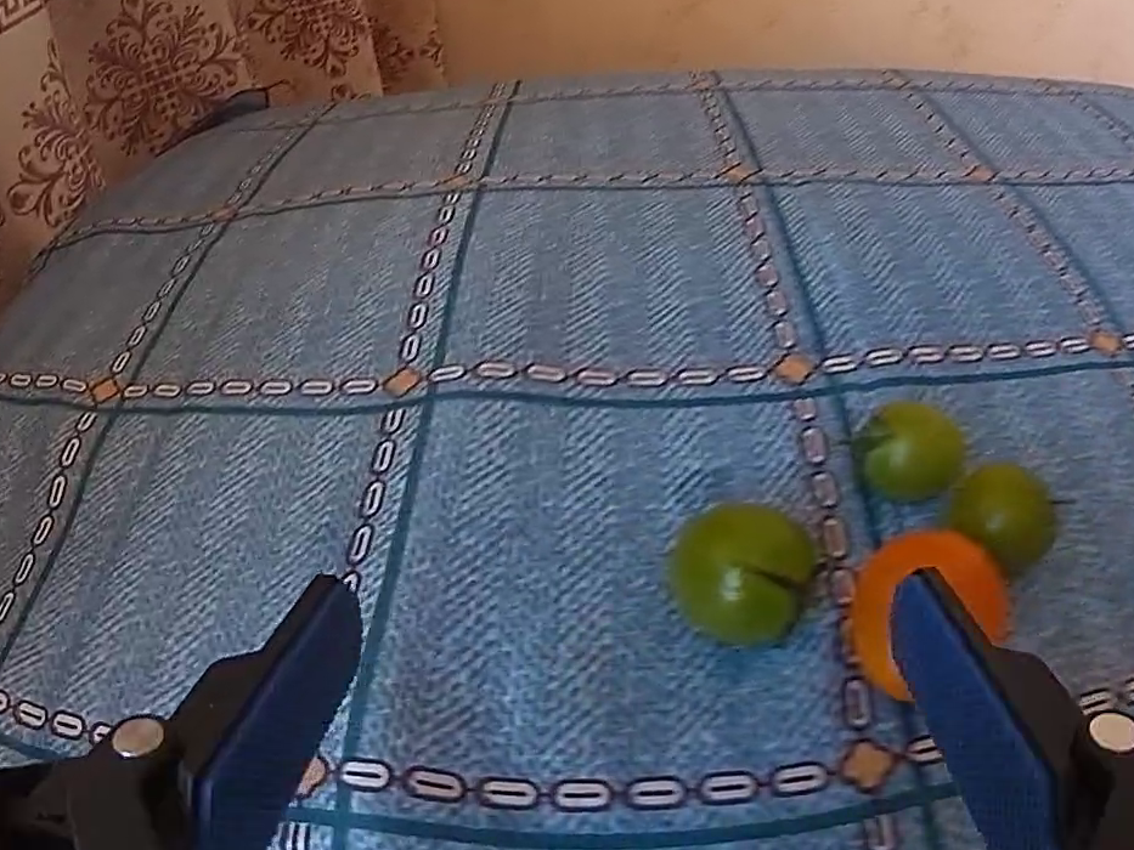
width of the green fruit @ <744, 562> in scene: 3.2 centimeters.
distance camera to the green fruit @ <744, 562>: 15.8 centimeters.
